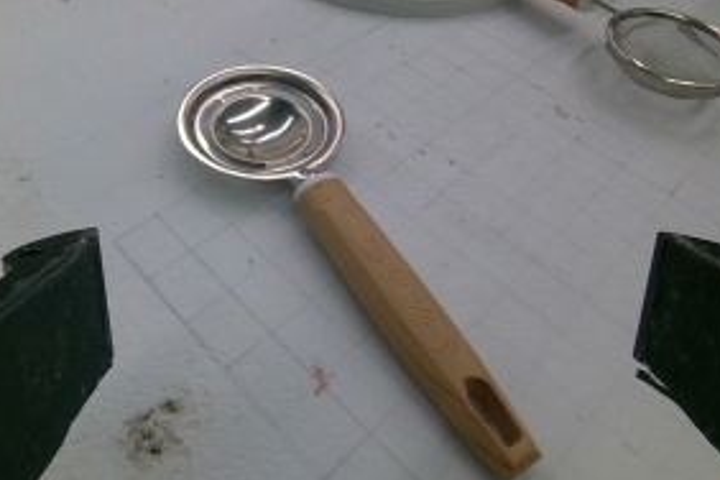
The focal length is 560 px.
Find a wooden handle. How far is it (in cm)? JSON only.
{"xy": [404, 310], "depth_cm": 18.5}
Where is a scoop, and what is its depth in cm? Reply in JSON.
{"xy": [259, 113], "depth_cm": 24.8}
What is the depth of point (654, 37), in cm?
33.0
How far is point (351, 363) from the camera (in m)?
0.191
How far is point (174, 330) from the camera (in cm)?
19.5
